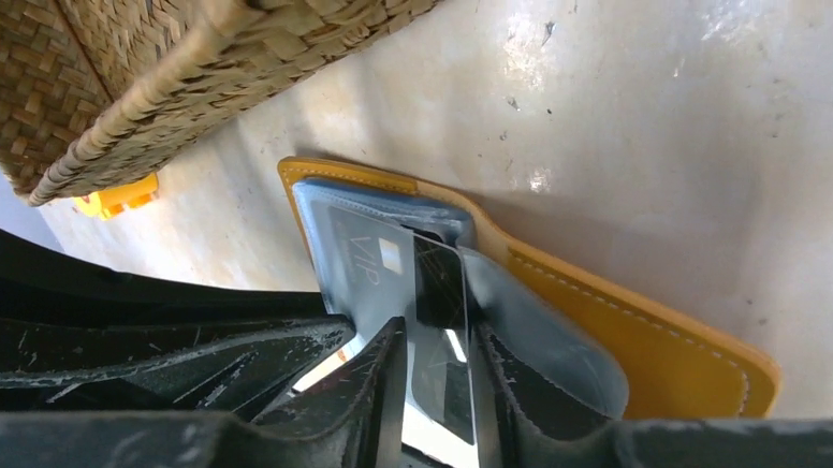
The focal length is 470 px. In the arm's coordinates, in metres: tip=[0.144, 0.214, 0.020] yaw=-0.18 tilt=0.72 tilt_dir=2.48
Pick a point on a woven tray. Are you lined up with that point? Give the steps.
Woven tray: pixel (74, 91)
Spot straight below the gripper: (440, 324)
Gap right in the image ≈ -0.225 m
Gap up in the image ≈ 0.045 m
Image right, in the arm's axes = (cos(yaw), sin(yaw)) = (cos(-0.18), sin(-0.18)) = (0.984, -0.179)
Image up, in the arm's axes = (-sin(yaw), cos(yaw)) = (0.179, 0.984)
Move = gap right × image right + gap up × image up = -0.225 × (0.984, -0.179) + 0.045 × (0.179, 0.984) = (-0.213, 0.085) m
Target = tip + move = (0.144, 0.214) + (-0.213, 0.085) = (-0.069, 0.299) m
Distance to move = √((-0.213)² + 0.085²) = 0.229 m
Lined up (within 0.02 m)? 0.229 ≥ 0.02, so no
